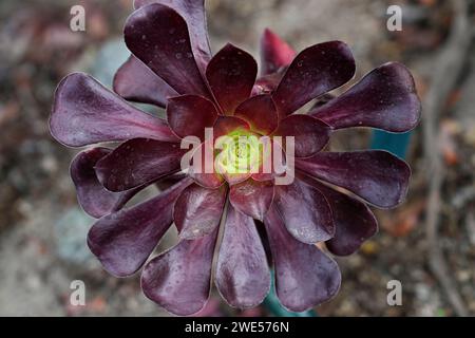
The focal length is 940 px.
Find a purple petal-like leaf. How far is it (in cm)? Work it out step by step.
Pixel: (99, 115)
Edges: (54, 104), (175, 136)
Size in pixels = √((175 − 54)² + (136 − 104)²) = 125 px
Real size ≈ 6.0 cm
Depth = focal length × real size ÷ size in pixels = 940 × 6.0 ÷ 125 = 45.1 cm
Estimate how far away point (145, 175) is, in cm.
44.2
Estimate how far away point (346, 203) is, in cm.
46.5
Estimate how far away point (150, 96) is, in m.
0.47
